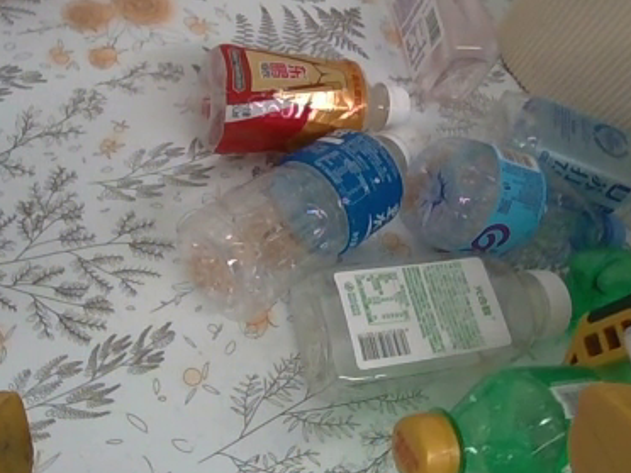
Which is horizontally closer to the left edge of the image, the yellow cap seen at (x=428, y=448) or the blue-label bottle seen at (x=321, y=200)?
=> the blue-label bottle
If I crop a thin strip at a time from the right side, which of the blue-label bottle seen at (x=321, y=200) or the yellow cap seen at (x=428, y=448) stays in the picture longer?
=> the blue-label bottle
